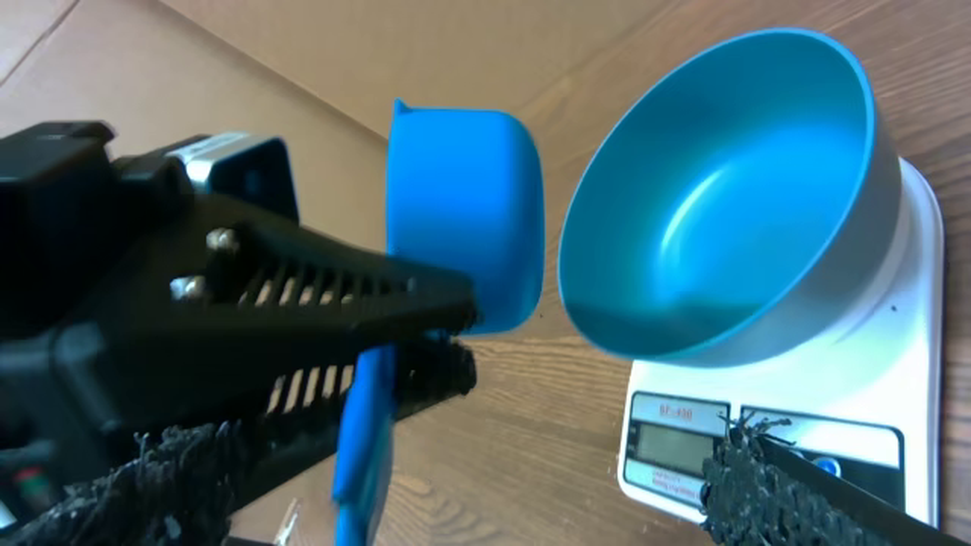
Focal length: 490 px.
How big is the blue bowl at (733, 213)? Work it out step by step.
True size ≈ 16.2 cm
Edge pixels: (559, 271), (889, 144)
Size in the image = √((889 - 559)² + (271 - 144)²) = 354 px
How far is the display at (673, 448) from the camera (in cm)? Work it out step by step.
True size ≈ 2.1 cm
Edge pixels: (668, 467), (678, 430)
Size in the image = √((678 - 668)² + (467 - 430)²) = 38 px
Depth = focal length × true size / size in the image = 490 × 2.1 / 38 = 27.1 cm
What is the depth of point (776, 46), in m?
0.222
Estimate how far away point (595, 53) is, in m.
0.602
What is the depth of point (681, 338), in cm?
26.3
